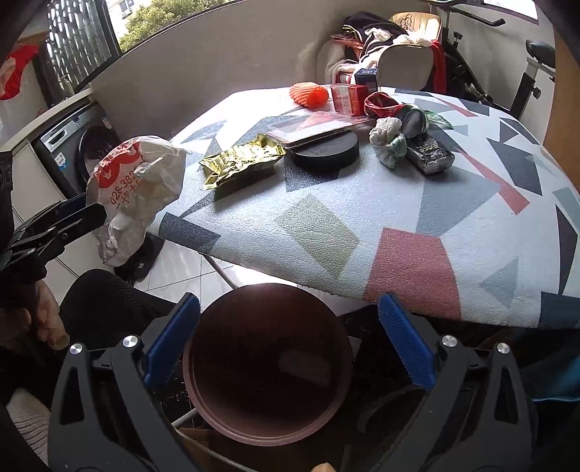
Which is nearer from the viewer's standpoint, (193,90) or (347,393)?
(347,393)

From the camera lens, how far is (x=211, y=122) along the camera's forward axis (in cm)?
50.1

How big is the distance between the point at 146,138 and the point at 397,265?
23.3cm

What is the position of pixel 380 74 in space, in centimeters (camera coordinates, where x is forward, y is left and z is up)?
(66.2, -35.6, 62.0)

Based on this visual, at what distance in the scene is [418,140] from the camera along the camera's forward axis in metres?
0.239

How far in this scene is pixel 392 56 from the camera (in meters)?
0.602

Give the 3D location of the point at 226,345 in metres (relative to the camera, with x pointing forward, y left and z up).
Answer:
(0.379, 0.124, -0.217)

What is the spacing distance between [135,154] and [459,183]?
0.325m

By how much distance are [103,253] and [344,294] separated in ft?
0.631

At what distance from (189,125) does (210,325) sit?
0.530 m

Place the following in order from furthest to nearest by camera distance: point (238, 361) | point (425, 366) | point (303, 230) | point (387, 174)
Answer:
point (238, 361), point (387, 174), point (303, 230), point (425, 366)

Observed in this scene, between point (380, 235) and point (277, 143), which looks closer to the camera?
point (380, 235)

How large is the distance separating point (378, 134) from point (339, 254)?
149 millimetres

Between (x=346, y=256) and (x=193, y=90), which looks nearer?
(x=346, y=256)

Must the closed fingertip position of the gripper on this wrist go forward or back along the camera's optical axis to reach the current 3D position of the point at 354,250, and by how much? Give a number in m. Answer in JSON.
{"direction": "forward", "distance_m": 0.052}

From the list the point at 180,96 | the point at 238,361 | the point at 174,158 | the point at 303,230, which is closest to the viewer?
the point at 174,158

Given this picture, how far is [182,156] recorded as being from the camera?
6.26 inches

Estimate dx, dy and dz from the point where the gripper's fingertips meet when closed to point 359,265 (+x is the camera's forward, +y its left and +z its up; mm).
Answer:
(44, -55, 11)

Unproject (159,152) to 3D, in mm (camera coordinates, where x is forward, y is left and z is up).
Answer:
(149, 105, 64)

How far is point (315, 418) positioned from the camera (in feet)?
0.763

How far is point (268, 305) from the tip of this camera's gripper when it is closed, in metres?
0.278

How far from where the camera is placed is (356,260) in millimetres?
177

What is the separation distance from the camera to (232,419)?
24.7 cm

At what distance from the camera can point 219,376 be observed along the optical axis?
0.323 m

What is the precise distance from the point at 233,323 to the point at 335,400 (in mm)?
237

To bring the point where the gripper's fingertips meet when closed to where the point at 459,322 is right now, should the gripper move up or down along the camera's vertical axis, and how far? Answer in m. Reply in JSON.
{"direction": "down", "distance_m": 0.034}

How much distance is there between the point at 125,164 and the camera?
0.134 meters
